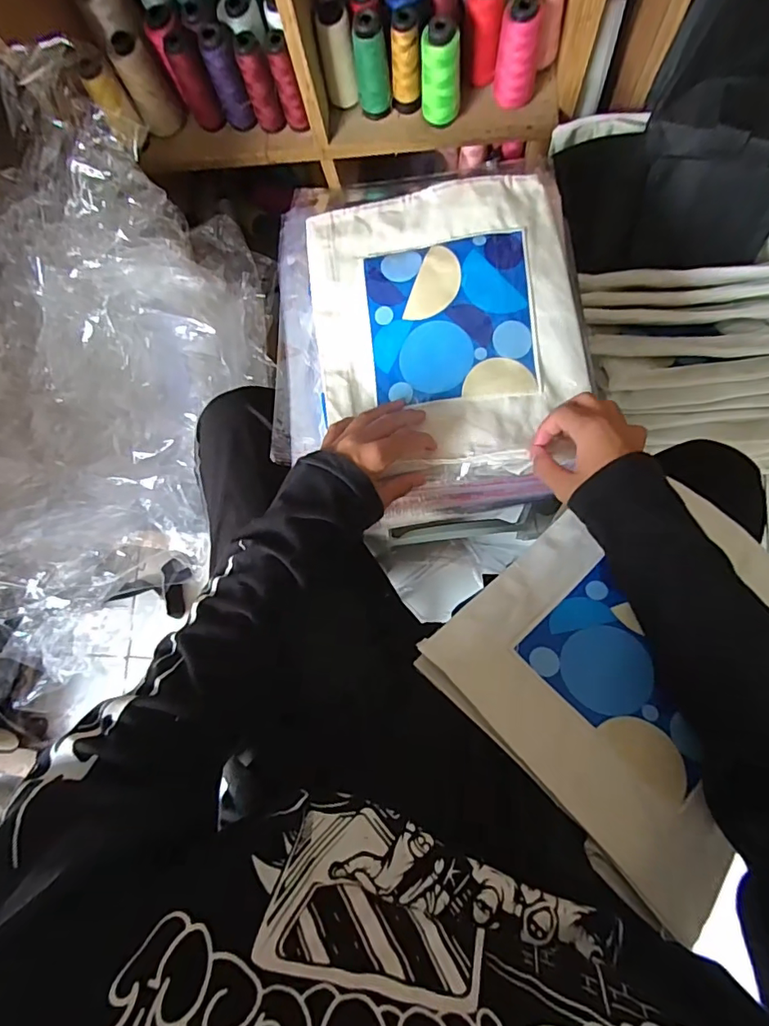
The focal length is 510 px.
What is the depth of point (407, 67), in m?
0.649
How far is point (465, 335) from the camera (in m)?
0.475
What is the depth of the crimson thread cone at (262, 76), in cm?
69.5
